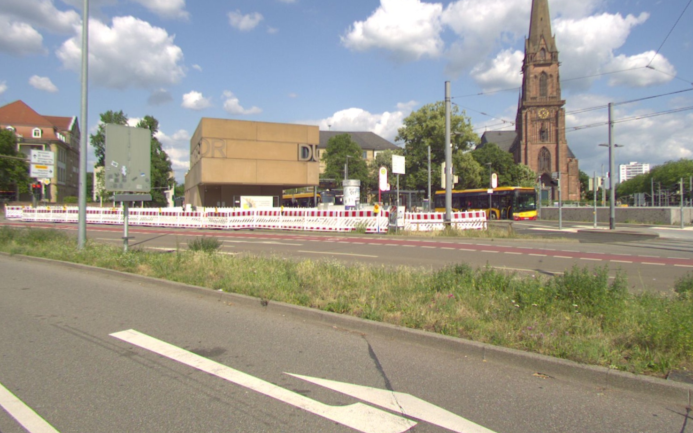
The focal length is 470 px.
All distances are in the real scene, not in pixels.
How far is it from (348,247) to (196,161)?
25.9 m

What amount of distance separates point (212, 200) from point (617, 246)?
29815mm

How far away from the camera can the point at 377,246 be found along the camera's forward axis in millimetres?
15939

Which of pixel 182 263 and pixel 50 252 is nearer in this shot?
pixel 182 263

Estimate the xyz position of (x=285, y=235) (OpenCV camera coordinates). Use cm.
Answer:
(-289, 87, 2225)

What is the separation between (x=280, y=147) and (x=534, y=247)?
2451cm

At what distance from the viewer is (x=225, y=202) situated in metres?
38.4

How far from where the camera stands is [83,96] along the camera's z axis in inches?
514

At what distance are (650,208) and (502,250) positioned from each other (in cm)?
3033

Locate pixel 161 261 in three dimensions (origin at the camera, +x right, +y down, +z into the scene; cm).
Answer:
(-409, 96, 1044)

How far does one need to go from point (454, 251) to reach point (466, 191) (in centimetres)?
3029

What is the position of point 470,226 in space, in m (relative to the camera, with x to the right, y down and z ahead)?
(6.30, 0.46, 23.77)

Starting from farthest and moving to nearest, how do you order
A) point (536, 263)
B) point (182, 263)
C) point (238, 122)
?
point (238, 122) > point (536, 263) > point (182, 263)

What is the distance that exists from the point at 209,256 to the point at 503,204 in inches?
1309

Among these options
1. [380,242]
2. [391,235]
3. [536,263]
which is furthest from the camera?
[391,235]

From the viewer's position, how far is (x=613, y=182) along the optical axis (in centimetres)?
2666

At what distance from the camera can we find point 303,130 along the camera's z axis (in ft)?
122

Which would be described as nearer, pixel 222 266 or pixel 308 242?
pixel 222 266

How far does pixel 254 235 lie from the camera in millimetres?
23007

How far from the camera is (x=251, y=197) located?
39.2m

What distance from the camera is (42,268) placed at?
1040cm

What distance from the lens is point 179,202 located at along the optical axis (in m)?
60.3

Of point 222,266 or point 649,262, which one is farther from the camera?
point 649,262
